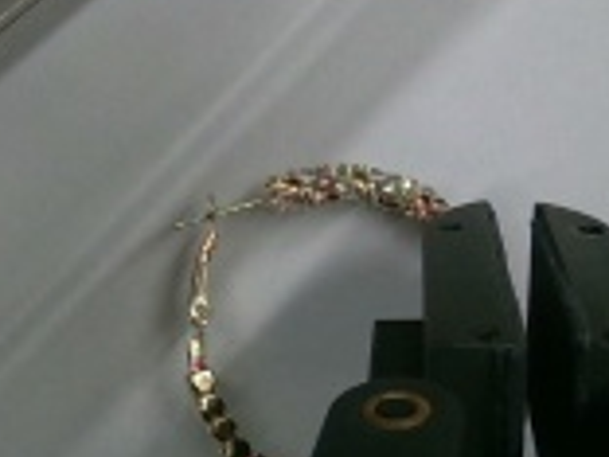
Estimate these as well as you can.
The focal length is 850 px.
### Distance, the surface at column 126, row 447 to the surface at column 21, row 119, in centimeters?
4.5cm.

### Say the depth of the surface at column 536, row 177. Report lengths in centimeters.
12.4cm.

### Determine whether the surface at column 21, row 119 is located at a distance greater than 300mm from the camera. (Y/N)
N.

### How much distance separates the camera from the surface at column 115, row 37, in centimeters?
12.3cm.

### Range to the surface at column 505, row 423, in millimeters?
73mm.

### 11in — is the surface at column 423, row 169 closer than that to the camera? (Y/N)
Y.

